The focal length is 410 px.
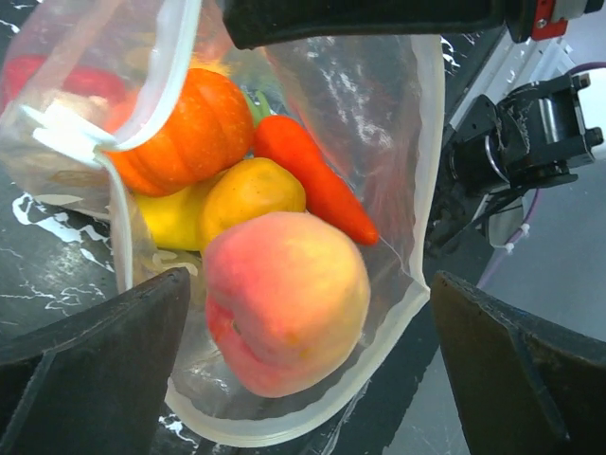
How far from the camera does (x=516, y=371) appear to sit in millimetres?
86

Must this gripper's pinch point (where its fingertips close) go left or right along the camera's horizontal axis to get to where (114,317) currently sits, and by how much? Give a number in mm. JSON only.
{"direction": "left", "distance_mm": 47}

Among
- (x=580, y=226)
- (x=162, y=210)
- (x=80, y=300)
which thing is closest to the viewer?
(x=162, y=210)

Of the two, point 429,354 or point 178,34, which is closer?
point 178,34

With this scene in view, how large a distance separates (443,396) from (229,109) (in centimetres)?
34.5

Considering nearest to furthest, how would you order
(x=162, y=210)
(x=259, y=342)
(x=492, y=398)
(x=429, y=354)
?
(x=492, y=398)
(x=259, y=342)
(x=162, y=210)
(x=429, y=354)

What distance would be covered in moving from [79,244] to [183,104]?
0.17 m

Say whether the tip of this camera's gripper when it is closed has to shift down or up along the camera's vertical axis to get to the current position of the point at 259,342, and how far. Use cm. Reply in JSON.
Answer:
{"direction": "down", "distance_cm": 2.5}

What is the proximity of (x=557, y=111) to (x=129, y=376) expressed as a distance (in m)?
0.36

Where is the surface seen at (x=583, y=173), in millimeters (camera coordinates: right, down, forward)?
(386, -74, 547)

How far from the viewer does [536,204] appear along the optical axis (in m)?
0.50

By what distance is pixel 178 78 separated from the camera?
0.11 metres

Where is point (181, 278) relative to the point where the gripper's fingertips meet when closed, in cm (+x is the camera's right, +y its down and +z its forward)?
(-4.4, -0.2, -0.6)

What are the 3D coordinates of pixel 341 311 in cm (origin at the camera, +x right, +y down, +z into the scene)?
(1.5, 3.2, 15.4)

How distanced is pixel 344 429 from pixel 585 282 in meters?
0.38

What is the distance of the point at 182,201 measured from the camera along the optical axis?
241 millimetres

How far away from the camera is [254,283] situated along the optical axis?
15.6 cm

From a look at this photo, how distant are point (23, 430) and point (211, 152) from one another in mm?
157

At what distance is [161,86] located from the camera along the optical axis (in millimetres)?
110

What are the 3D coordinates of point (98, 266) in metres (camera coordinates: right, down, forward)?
(-0.151, 0.029, 0.307)

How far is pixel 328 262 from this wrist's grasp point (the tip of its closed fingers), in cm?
1.2

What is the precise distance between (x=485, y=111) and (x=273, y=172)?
14.67 inches

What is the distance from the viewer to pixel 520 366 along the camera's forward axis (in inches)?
3.31

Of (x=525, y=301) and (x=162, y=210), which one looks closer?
(x=162, y=210)

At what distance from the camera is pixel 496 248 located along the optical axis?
0.46 meters

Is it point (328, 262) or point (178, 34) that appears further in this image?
point (328, 262)

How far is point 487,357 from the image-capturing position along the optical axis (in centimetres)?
10.0
